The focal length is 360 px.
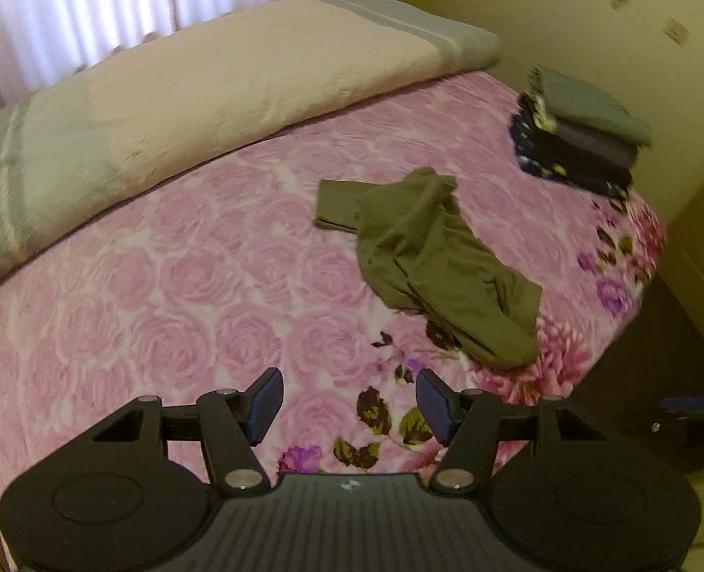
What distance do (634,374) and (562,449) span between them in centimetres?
158.6

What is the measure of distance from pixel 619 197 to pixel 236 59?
0.99m

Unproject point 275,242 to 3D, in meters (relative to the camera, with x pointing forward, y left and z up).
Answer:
(0.564, 0.121, 0.069)

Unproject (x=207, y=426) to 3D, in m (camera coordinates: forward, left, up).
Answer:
(0.079, 0.035, -0.034)

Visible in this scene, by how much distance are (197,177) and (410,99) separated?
56.4 centimetres

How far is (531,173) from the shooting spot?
2.363ft

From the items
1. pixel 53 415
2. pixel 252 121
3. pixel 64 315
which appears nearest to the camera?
pixel 53 415

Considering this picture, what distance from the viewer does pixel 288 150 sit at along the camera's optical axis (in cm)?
68.8

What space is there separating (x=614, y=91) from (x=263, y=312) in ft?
5.21

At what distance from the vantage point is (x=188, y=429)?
8.6 centimetres

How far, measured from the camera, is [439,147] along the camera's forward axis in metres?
0.73

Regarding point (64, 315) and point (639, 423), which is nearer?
point (64, 315)

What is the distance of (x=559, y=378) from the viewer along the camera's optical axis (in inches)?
18.44

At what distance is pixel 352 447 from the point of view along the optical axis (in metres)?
0.41

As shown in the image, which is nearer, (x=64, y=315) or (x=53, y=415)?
(x=53, y=415)

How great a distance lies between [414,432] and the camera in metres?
0.42

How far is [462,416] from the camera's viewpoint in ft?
0.30

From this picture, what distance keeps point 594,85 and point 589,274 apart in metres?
1.15

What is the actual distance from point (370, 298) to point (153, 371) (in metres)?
0.33

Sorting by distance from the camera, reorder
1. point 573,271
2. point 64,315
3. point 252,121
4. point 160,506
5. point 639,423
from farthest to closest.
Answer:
point 639,423, point 252,121, point 573,271, point 64,315, point 160,506

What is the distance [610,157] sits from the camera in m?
0.63

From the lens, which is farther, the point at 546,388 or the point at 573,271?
the point at 573,271

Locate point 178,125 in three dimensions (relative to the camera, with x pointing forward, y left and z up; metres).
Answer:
(0.595, 0.333, 0.312)
